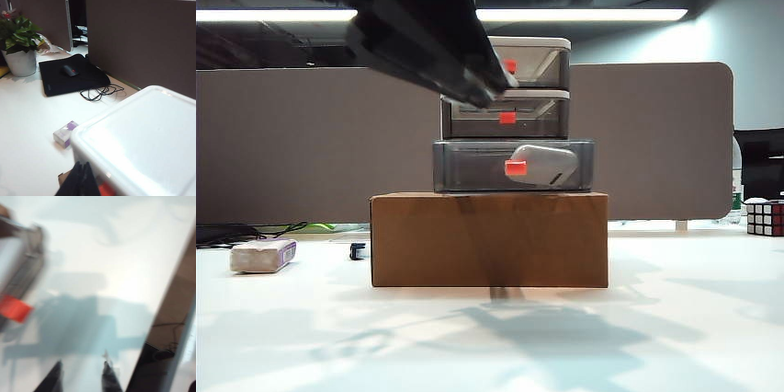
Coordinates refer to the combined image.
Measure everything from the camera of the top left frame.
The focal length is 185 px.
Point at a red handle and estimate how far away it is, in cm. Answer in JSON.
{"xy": [105, 189], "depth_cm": 17.7}
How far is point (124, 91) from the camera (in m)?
0.785
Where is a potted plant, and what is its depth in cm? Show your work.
Position in the image: (18, 61)
Endpoints: (2, 53), (32, 23)
Size in the image = √((32 - 2)² + (53 - 23)²) = 42 px
Actual size ≈ 19.3 cm
Distance = focal length · actual size / size in the image = 185 · 19.3 / 42 = 85.0 cm
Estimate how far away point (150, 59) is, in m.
0.665
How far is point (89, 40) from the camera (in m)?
0.952
